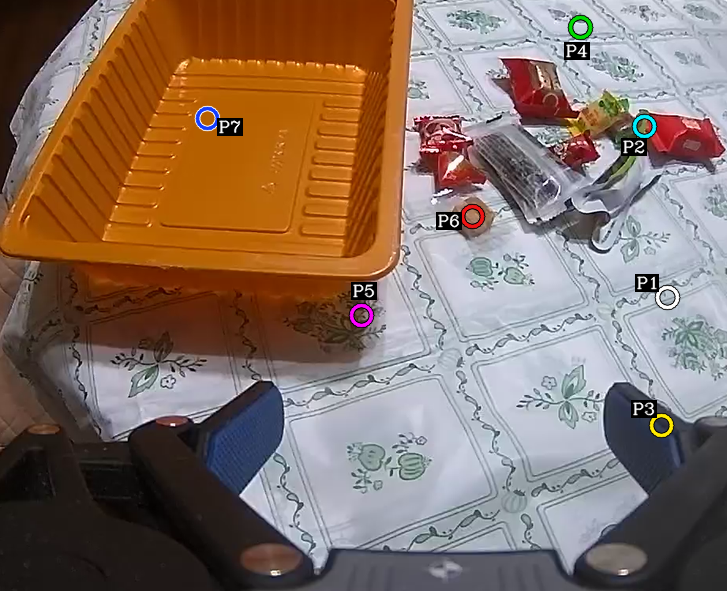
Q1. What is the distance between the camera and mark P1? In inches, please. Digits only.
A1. 13.0

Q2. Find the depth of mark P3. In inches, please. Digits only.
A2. 4.0

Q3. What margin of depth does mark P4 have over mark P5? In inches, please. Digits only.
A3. 6.7

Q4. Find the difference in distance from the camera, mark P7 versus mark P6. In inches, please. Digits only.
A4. 2.3

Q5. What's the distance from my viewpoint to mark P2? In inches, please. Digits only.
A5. 14.3

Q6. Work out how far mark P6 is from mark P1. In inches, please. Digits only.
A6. 5.2

